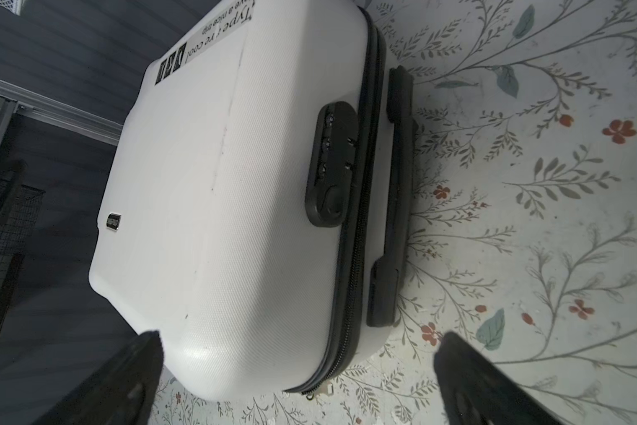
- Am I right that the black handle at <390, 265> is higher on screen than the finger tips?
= yes
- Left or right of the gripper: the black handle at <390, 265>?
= right
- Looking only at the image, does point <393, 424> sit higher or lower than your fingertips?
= lower
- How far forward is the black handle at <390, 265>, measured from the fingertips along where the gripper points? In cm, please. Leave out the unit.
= 11.6
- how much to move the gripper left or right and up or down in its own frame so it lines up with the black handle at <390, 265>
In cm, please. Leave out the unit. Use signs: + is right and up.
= 7.7, -7.0
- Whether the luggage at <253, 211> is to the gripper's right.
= no
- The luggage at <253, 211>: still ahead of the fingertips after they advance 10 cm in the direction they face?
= no
